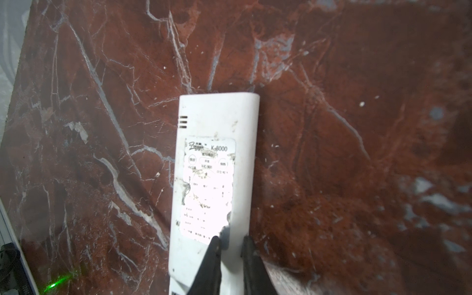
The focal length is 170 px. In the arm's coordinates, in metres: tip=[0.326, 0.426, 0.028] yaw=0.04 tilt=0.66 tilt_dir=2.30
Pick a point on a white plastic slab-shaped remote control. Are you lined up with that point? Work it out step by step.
White plastic slab-shaped remote control: pixel (217, 130)
Spot straight below the gripper: (228, 243)
Error right in the picture: about -0.006 m
Error up in the picture: about 0.060 m
Picture right, in the arm's axes = (cos(yaw), sin(yaw)) = (cos(0.04), sin(0.04)) = (0.999, 0.040)
Picture up, in the arm's axes = (-sin(yaw), cos(yaw)) = (-0.040, 0.999)
Move = error right * picture right + error up * picture up = -0.006 * (0.999, 0.040) + 0.060 * (-0.040, 0.999) = (-0.008, 0.060) m
New position = tip + move = (0.326, 0.426) + (-0.008, 0.060) = (0.318, 0.486) m
Length of the move = sqrt((-0.008)^2 + 0.060^2) = 0.061 m
Lined up (within 0.02 m)? 0.061 >= 0.02, so no
